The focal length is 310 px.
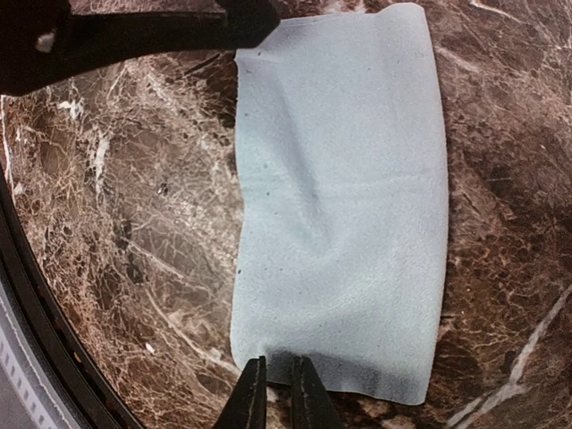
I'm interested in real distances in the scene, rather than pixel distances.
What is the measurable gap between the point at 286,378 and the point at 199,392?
0.053m

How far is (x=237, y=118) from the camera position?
105 millimetres

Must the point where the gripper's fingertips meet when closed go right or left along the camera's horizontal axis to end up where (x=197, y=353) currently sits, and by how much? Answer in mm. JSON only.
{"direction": "left", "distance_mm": 32}

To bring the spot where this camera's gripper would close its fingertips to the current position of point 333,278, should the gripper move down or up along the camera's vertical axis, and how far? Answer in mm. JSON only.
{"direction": "up", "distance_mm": 32}

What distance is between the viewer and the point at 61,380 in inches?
5.36

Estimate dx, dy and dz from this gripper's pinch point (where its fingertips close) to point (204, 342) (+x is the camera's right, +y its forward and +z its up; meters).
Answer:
(-0.028, 0.014, 0.004)

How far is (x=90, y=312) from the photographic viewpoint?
126 millimetres

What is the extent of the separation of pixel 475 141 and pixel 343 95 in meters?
0.046

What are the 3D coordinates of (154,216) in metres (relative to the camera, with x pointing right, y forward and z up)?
(-0.049, 0.116, -0.001)

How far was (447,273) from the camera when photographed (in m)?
0.084

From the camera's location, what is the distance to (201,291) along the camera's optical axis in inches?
4.26

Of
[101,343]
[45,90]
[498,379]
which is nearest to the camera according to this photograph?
[498,379]

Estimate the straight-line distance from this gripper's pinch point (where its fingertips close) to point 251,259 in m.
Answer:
0.039

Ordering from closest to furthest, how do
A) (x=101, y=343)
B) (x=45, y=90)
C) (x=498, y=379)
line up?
(x=498, y=379) < (x=101, y=343) < (x=45, y=90)

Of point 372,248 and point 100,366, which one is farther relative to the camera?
point 100,366

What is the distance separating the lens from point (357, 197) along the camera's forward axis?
91 mm

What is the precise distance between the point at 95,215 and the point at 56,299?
0.061m

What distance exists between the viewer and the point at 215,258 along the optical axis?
0.351ft

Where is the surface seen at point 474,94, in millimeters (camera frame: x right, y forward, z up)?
(66, 83, 40)

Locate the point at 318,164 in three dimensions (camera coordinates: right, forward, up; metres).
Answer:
(0.013, 0.095, 0.016)

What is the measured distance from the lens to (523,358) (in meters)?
0.073

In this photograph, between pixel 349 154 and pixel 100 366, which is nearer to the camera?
pixel 349 154

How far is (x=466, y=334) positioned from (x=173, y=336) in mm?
107

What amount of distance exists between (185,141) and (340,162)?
60 mm

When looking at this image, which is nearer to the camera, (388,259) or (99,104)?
(388,259)

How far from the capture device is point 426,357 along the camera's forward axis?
0.082 m

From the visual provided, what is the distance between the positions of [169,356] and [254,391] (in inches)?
2.22
